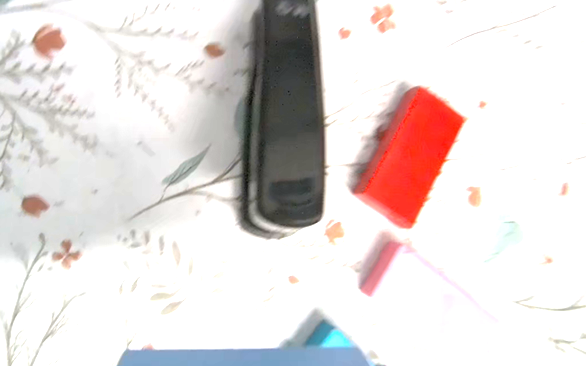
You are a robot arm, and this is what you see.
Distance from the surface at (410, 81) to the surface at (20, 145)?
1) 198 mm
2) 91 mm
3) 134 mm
1
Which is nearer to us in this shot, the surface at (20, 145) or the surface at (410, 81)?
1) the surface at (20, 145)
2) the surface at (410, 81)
1
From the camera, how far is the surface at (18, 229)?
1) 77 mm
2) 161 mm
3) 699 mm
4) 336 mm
2
